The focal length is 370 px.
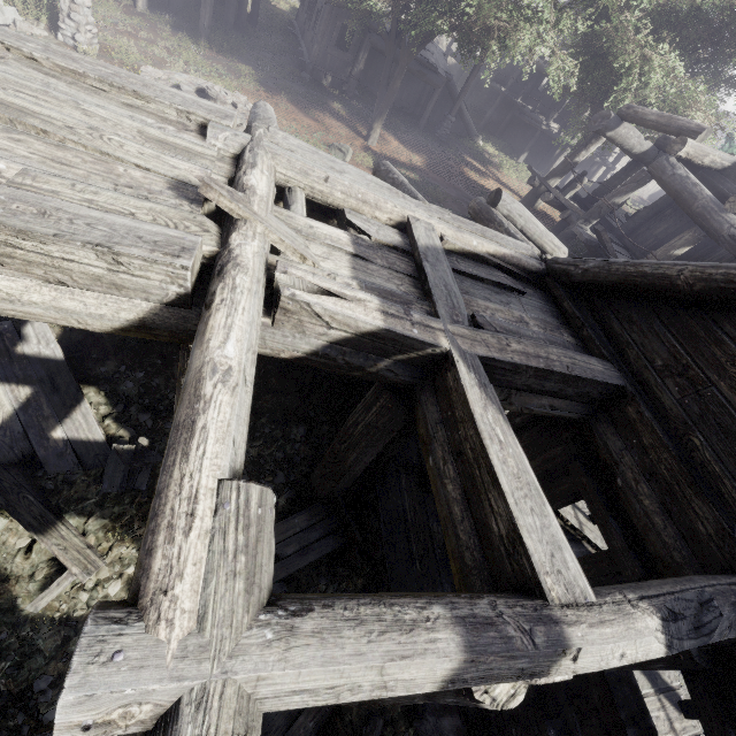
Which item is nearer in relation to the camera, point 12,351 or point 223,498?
point 223,498

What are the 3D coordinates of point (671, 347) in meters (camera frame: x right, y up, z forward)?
(3.36, 0.22, 4.09)

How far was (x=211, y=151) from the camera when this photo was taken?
3.72m

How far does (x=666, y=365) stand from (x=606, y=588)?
2.86 metres

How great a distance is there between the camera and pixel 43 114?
291 centimetres

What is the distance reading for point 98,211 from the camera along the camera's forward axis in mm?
2451

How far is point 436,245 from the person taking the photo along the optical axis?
445 cm

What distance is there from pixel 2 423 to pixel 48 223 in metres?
4.21

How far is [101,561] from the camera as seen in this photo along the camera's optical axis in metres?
4.80

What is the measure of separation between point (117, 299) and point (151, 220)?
2.12 ft

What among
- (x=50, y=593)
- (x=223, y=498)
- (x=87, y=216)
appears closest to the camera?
(x=223, y=498)

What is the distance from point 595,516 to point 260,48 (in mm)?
23617

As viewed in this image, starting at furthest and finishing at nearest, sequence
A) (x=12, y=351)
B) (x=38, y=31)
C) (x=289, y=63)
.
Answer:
(x=289, y=63) > (x=38, y=31) > (x=12, y=351)

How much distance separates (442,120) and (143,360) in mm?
22106

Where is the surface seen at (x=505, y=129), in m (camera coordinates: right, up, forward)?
(10.61, 18.42, 28.41)

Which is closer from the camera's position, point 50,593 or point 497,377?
point 497,377

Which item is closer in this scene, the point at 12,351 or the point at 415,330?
the point at 415,330

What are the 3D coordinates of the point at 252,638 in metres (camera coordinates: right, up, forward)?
(-0.45, -1.04, 1.42)

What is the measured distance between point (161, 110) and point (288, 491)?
5.36 m

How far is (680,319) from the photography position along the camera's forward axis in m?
4.06

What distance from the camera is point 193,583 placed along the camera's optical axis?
4.76ft

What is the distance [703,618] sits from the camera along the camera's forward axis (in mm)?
2523

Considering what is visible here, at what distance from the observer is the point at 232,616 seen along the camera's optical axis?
143 centimetres
